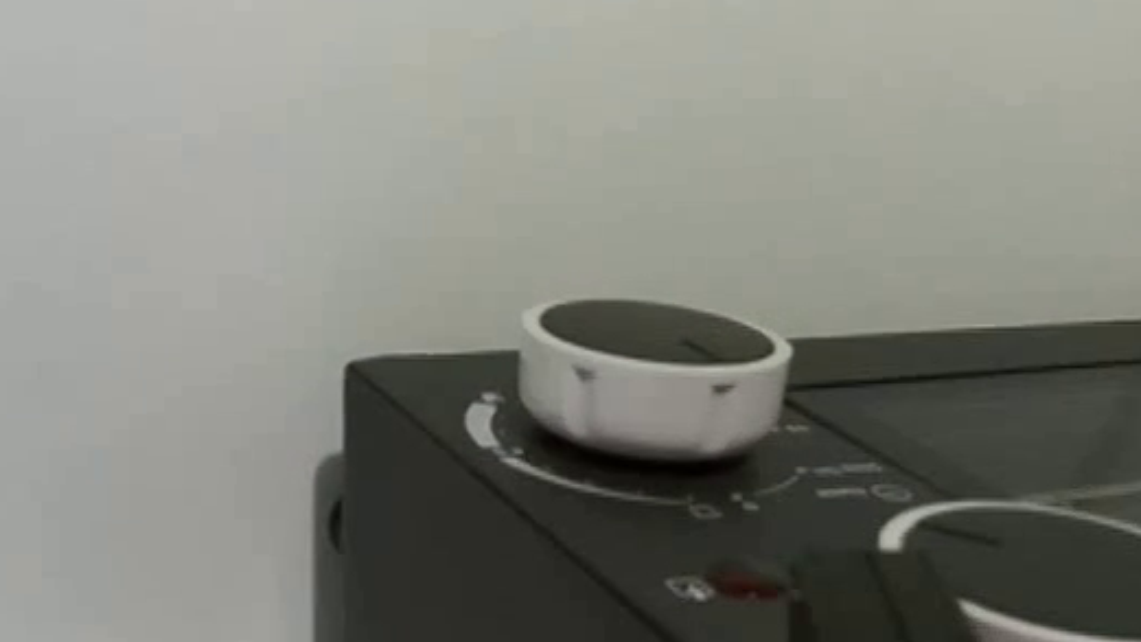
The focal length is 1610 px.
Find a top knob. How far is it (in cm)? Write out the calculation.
Location: (649, 375)
Edge pixels: (521, 367), (782, 396)
Size in pixels = sqrt((782 - 521)^2 + (396 - 367)^2) = 263 px
Physical size ≈ 3.8 cm
Depth = focal length * physical size / size in pixels = 1610 * 3.8 / 263 = 23.3 cm
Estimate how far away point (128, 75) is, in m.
0.263
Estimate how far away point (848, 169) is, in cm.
33.6
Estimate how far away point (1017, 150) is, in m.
0.357
